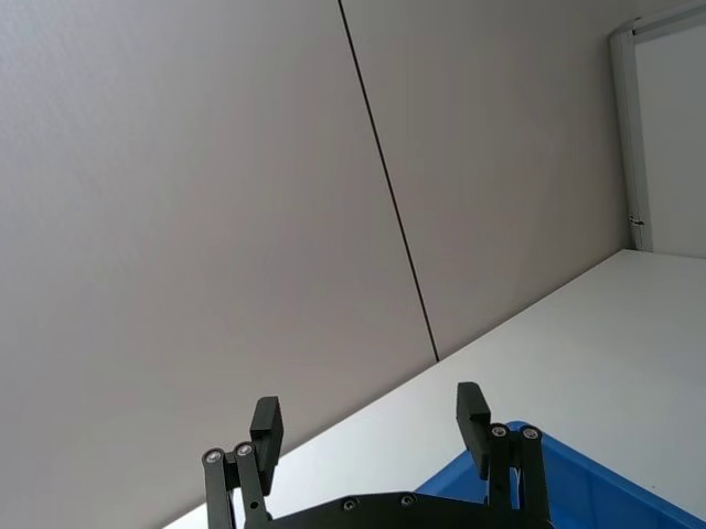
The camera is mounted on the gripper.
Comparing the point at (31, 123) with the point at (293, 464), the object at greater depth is the point at (293, 464).
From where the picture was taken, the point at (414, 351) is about 23.7 inches away.
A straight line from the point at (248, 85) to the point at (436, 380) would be 16.4 inches long.
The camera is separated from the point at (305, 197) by 19.6 inches.
